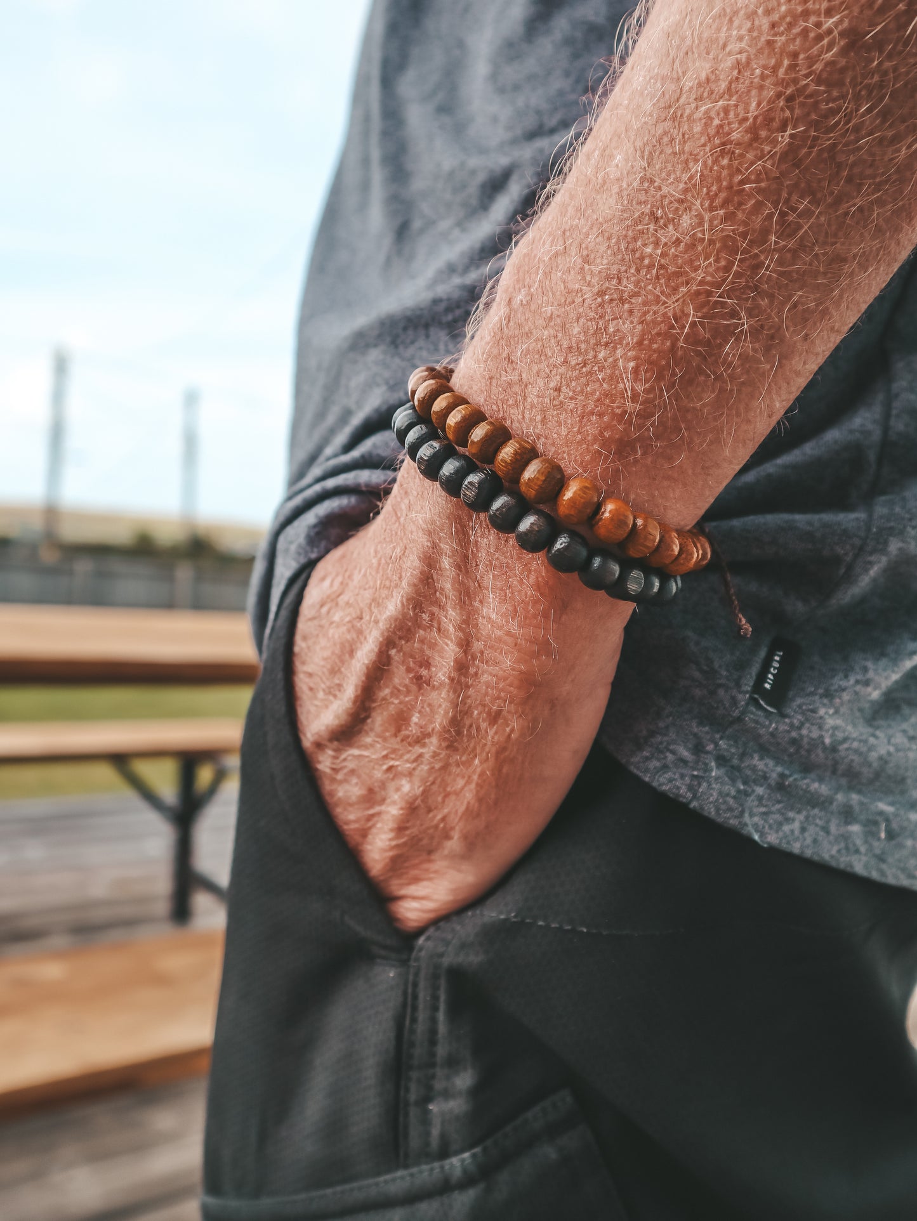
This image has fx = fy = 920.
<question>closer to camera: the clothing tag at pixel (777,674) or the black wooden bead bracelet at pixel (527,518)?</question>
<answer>That would be the black wooden bead bracelet.</answer>
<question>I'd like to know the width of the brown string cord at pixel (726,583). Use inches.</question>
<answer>About 0.1in, judging by the image.</answer>
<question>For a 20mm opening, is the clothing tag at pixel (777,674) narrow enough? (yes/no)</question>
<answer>yes</answer>
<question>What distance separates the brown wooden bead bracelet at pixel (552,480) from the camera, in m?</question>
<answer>Roughly 0.185m from the viewpoint.</answer>
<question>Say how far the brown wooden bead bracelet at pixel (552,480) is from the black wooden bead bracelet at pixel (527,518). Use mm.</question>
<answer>Best guess: 9mm.</answer>
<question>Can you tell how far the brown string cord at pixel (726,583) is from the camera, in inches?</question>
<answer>The brown string cord at pixel (726,583) sits about 8.6in away.</answer>
